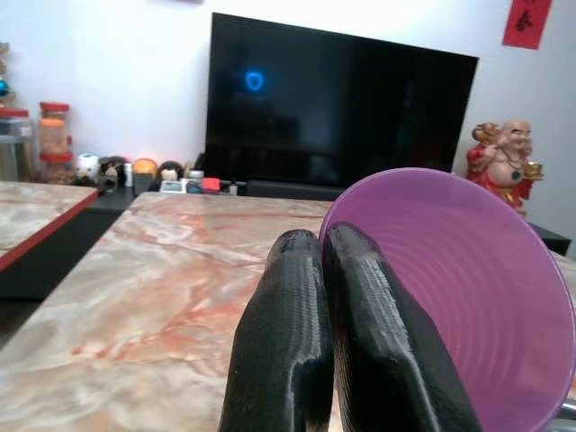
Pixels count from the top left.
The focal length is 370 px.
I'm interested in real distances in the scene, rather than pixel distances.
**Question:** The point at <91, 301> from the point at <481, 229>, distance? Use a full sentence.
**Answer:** In the real scene, the point at <91, 301> and the point at <481, 229> are separated by 41.9 centimetres, point to point.

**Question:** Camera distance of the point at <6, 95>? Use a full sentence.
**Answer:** From the lens, the point at <6, 95> is about 140.2 centimetres away.

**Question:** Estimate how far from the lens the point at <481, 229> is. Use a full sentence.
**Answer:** The distance from the camera to the point at <481, 229> is 12.4 centimetres.

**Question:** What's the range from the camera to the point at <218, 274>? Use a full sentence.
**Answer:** The image puts the point at <218, 274> at a depth of 49.9 centimetres.

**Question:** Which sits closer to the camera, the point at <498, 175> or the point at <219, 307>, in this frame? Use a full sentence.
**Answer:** Between the point at <219, 307> and the point at <498, 175>, the nearer to the camera turns out to be the point at <219, 307>.

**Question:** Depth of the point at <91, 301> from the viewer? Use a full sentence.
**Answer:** Relative to the camera, the point at <91, 301> sits at a depth of 41.1 centimetres.

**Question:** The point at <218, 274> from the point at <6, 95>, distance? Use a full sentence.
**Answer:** The actual distance between the point at <218, 274> and the point at <6, 95> is close to 146.2 centimetres.

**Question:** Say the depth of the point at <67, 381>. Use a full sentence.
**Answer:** The depth of the point at <67, 381> is 29.6 centimetres.

